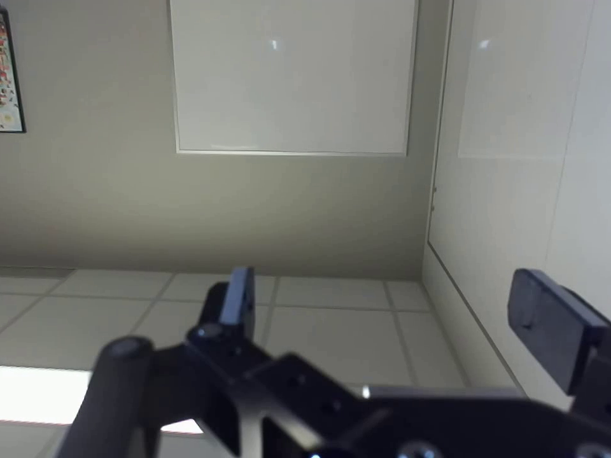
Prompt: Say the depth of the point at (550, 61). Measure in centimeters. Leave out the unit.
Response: 127

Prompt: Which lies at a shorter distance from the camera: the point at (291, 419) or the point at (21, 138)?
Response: point at (291, 419)

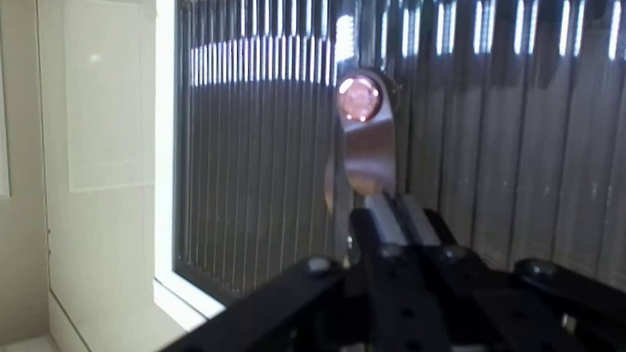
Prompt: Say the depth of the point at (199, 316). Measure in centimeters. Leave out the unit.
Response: 36

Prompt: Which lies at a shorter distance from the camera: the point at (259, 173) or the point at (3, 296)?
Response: point at (259, 173)

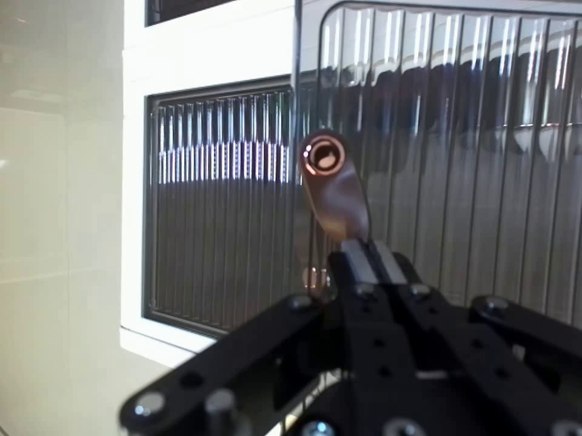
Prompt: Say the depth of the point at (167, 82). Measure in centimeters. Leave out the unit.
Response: 39

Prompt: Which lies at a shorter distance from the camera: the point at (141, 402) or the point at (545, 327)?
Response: point at (141, 402)

